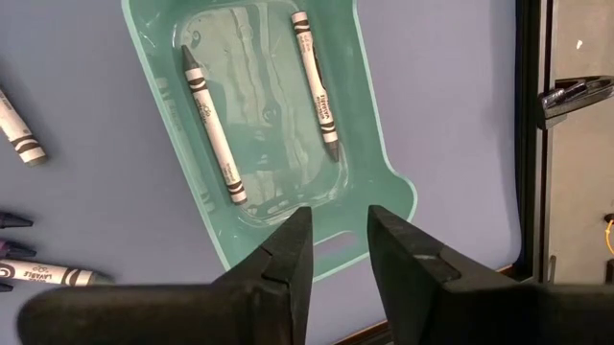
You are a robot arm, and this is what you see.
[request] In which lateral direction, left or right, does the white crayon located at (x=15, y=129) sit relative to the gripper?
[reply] Left
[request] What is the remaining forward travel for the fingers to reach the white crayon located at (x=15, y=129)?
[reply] 4.7 cm
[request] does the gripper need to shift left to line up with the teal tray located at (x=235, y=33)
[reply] Yes
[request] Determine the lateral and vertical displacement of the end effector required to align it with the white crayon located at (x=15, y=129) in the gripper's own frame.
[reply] Left: 14.5 cm; up: 2.3 cm
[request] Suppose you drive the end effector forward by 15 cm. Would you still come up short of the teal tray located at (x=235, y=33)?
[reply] No
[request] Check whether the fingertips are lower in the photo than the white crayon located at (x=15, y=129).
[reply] Yes
